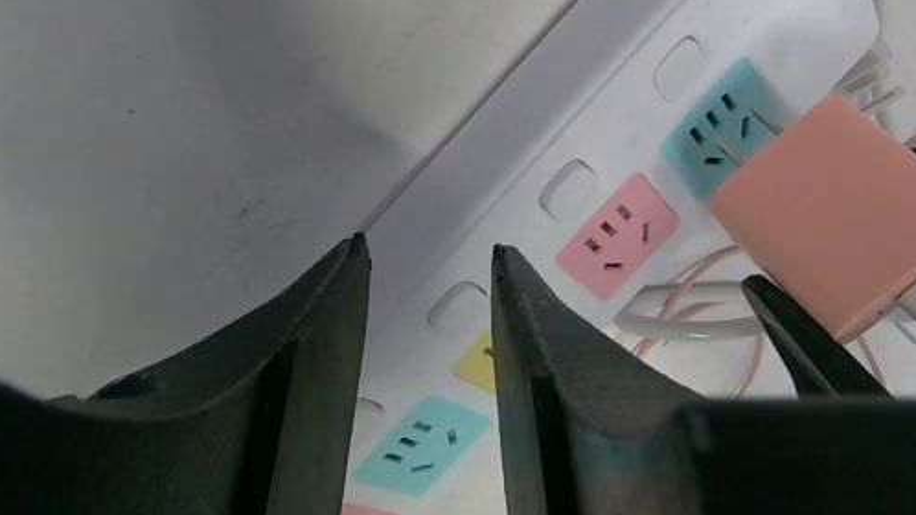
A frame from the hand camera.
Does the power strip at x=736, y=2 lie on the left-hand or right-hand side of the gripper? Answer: Right.
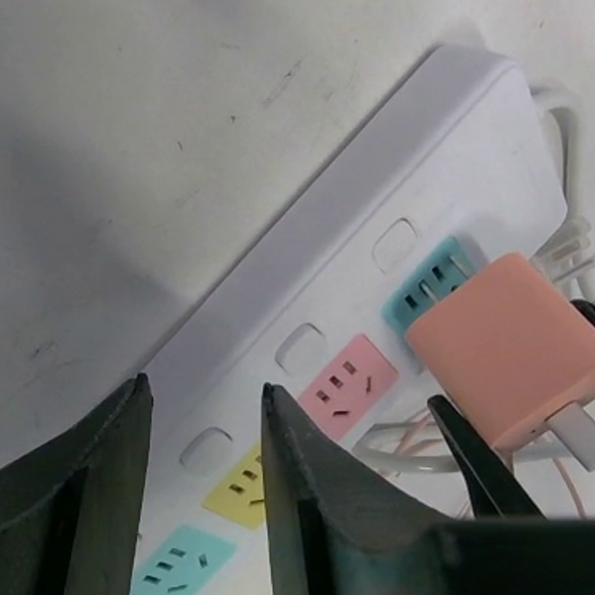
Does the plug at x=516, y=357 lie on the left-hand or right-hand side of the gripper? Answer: Right.
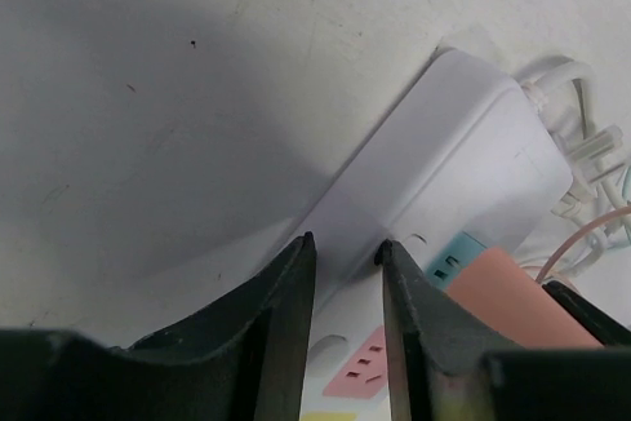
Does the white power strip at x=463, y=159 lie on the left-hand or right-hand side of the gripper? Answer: Right.
